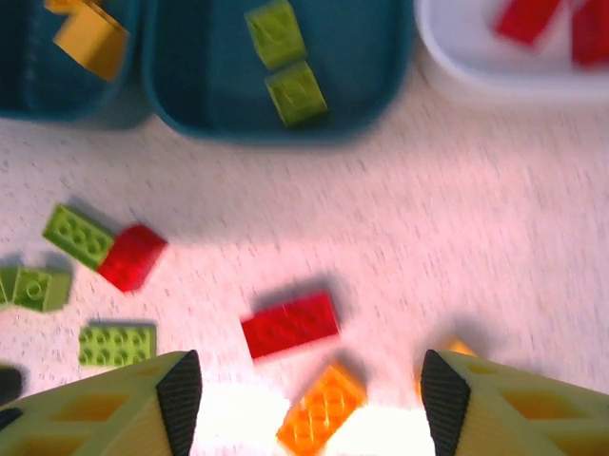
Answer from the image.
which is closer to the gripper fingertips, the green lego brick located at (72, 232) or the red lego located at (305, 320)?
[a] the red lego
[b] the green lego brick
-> [a] the red lego
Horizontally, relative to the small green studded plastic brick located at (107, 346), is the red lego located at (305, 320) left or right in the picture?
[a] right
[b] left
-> [a] right
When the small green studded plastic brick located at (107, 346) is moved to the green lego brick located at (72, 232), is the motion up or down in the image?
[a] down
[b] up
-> [b] up
